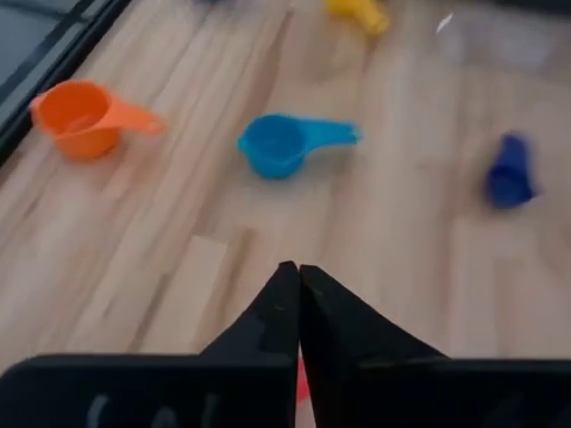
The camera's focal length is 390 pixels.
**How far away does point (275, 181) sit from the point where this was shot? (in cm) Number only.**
45.6

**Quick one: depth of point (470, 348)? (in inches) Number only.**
14.8

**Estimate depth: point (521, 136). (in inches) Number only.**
20.3

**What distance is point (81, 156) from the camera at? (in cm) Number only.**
44.3

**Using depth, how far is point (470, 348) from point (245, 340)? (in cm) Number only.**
37.9

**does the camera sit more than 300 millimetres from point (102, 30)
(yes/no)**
Yes

